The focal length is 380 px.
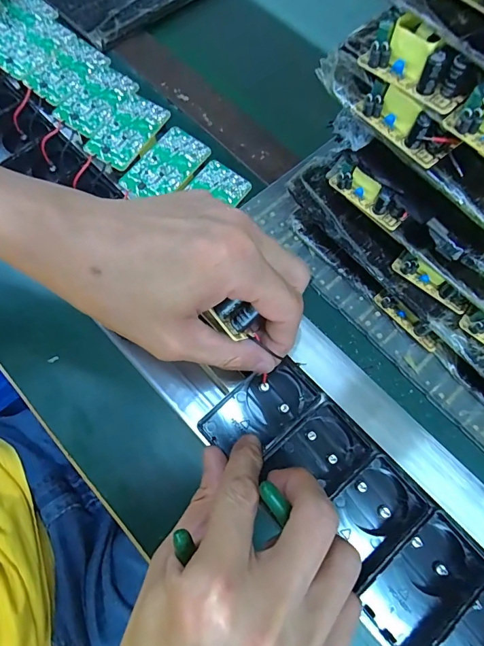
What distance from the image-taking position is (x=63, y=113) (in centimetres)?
29.5

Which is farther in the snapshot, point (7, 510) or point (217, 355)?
point (7, 510)

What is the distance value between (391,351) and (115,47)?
0.444m

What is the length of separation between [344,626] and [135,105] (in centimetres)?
35.6

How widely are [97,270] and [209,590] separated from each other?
0.459ft

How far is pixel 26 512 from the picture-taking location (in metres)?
0.365

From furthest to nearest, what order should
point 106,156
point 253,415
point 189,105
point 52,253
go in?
point 189,105 → point 106,156 → point 253,415 → point 52,253

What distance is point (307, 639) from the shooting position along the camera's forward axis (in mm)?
161

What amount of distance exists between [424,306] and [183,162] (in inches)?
8.37

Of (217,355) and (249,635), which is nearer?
(249,635)

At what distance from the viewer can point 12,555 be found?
13.08 inches

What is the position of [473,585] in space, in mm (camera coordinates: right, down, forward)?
(128, 145, 212)

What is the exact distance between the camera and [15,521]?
35.3 centimetres

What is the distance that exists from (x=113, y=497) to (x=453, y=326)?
29.0 cm

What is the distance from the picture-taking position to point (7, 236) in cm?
17.4

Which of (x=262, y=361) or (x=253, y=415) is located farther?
(x=253, y=415)

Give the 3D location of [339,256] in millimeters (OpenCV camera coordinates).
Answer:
(87, -60, 341)

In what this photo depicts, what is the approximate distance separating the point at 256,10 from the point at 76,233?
1.627 feet

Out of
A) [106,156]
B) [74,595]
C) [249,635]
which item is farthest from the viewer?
[74,595]

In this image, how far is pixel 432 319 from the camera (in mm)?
294

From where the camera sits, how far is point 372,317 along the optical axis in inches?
13.06

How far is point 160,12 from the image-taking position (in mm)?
450

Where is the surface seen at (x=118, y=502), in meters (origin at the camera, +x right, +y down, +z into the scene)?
(-0.094, 0.136, 0.291)
